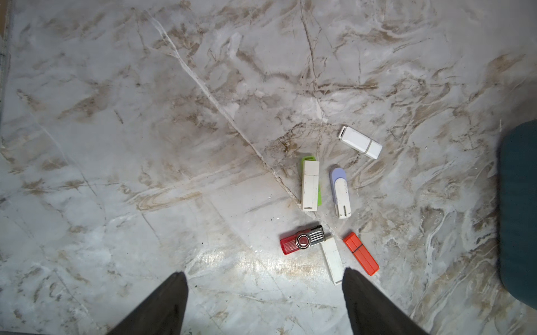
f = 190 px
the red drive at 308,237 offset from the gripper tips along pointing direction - 10.7 centimetres
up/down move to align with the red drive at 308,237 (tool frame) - down: 7.9 centimetres
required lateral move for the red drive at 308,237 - right
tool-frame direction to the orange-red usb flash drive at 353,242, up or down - down
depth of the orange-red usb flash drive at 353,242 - 23.3 centimetres
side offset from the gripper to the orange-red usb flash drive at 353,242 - right: 10.9 centimetres
